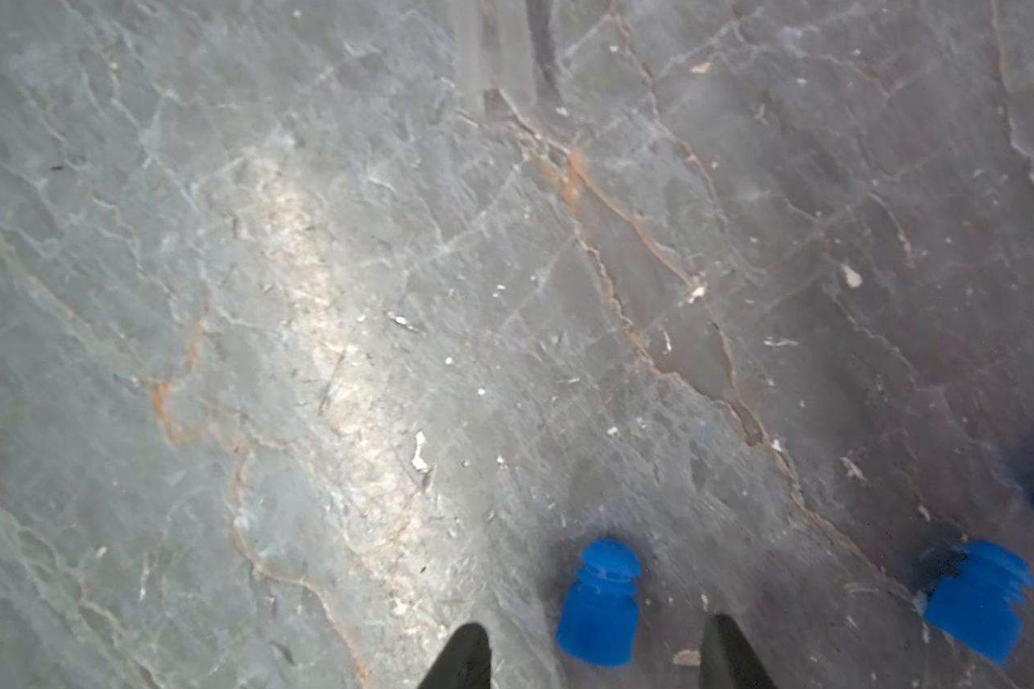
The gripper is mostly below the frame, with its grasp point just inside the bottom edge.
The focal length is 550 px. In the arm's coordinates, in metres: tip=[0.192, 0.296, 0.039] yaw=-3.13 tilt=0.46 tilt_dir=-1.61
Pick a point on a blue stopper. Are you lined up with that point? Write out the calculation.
Blue stopper: pixel (597, 624)
Where the gripper would land: (588, 610)
Error right in the image ≈ 0.002 m
Error up in the image ≈ -0.003 m
Image right, in the arm's axes = (cos(yaw), sin(yaw)) = (cos(-3.13), sin(-3.13)) = (-1.000, -0.012)
Image up, in the arm's axes = (-sin(yaw), cos(yaw)) = (0.012, -1.000)
Move = error right × image right + error up × image up = 0.002 × (-1.000, -0.012) + (-0.003) × (0.012, -1.000) = (-0.002, 0.003) m
New position = tip + move = (0.192, 0.296) + (-0.002, 0.003) = (0.190, 0.299) m
Distance to move = √((-0.002)² + 0.003²) = 0.004 m
Lined up (within 0.02 m)? 0.004 < 0.02, so yes
